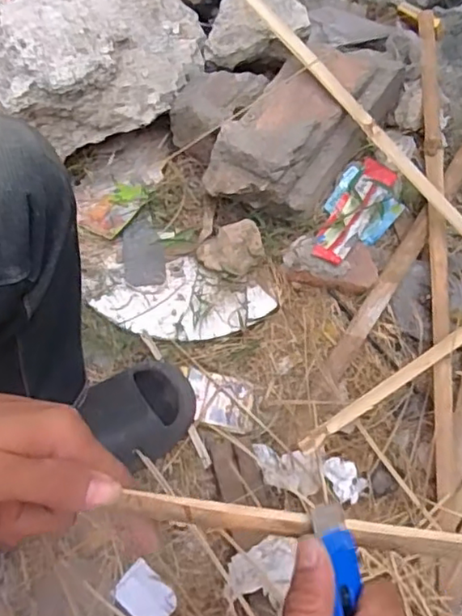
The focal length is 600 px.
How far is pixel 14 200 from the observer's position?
388mm

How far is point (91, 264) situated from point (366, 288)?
1.335ft

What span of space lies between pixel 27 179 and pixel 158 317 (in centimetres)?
48.4

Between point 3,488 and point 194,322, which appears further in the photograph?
point 194,322

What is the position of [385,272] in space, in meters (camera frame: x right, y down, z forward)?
(0.229, -0.059, 0.880)

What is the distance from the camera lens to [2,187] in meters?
0.380

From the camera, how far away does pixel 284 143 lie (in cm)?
79.3

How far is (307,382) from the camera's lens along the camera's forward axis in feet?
2.773

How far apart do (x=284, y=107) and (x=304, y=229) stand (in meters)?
0.187

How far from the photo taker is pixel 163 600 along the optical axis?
0.716 meters

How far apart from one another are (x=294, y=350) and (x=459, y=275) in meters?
0.277

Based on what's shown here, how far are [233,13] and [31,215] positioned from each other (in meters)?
0.664

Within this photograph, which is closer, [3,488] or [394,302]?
[3,488]

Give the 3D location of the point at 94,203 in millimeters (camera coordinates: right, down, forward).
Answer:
(-215, -172, 933)

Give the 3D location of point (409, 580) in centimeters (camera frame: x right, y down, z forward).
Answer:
(20.3, 30.3, 71.3)

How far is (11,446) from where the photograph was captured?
0.309 meters

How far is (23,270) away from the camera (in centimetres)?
41.5

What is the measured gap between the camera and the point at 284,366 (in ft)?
2.822

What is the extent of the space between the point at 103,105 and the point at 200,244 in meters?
0.245

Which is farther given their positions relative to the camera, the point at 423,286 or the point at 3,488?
the point at 423,286

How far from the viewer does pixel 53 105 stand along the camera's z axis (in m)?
0.785
